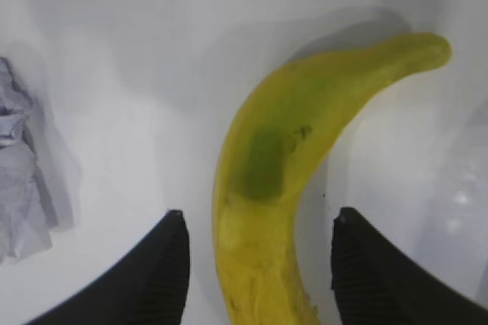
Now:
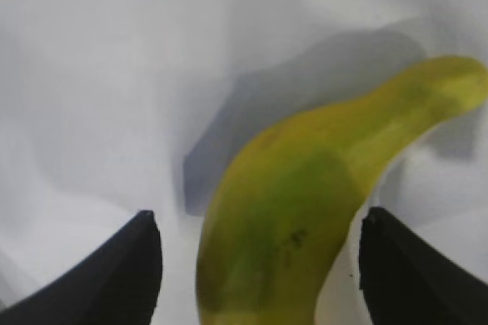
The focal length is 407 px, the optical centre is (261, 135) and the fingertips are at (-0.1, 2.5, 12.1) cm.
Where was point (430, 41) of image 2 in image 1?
[416, 21]
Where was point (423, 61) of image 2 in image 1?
[409, 33]
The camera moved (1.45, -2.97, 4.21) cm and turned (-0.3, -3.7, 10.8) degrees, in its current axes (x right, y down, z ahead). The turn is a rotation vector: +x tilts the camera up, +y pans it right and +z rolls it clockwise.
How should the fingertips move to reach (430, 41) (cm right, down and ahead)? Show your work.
Same point in image 1: (416, 21)
Lens distortion: small
Without the rotation = (416, 21) rotated by (0.3, 3.7, -10.8) degrees = (422, -15)
Shift in y = -15 − 41 = -56 px
Pixels from centre = -15 − 135 = -150 px
Depth = (focal length × move down − pixels from centre × move ahead) / shift = (407 × (-2.97) − (-150) × 4.21) / (-56) = (-1208.79 − (-631.5)) / (-56) = -577.29 / (-56) = 10.3 cm
Right of the camera = (x − centre x) × depth / focal length = (430 − 261) × 10.3 / 407 = 4.3 cm
Down from the camera = (y − centre y) × depth / focal length = (41 − 135) × 10.3 / 407 = -2.4 cm
From the fingertips = (right, down, depth) − fingertips = (4.3, -2.4, 10.3) − (-0.1, 2.5, 12.1) = (4.4, -4.9, -1.8) cm
Would closing now pinch that exact spot? no
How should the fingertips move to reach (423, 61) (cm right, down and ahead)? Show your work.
Same point in image 1: (409, 33)
Lens distortion: small
Without the rotation = (409, 33) rotated by (0.3, 3.7, -10.8) degrees = (417, -1)
Shift in y = -1 − 61 = -62 px
Pixels from centre = -1 − 135 = -136 px
Depth = (focal length × move down − pixels from centre × move ahead) / shift = (407 × (-2.97) − (-136) × 4.21) / (-62) = (-1208.79 − (-572.56)) / (-62) = -636.23 / (-62) = 10.3 cm
Right of the camera = (x − centre x) × depth / focal length = (423 − 261) × 10.3 / 407 = 4.1 cm
Down from the camera = (y − centre y) × depth / focal length = (61 − 135) × 10.3 / 407 = -1.9 cm
From the fingertips = (right, down, depth) − fingertips = (4.1, -1.9, 10.3) − (-0.1, 2.5, 12.1) = (4.2, -4.4, -1.8) cm
Would closing now pinch that exact spot? no
